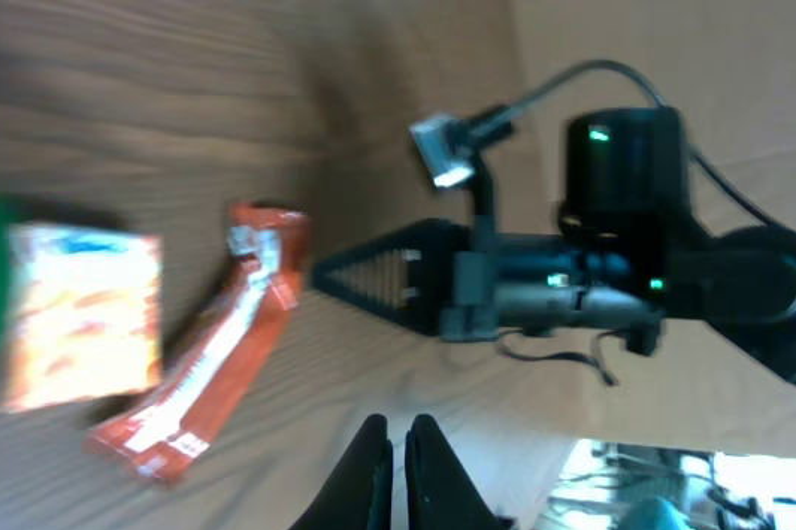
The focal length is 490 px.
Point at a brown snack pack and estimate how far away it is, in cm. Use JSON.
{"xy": [160, 435], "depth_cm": 23.2}
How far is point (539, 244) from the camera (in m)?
0.267
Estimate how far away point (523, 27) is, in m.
0.727
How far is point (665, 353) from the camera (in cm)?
71.9
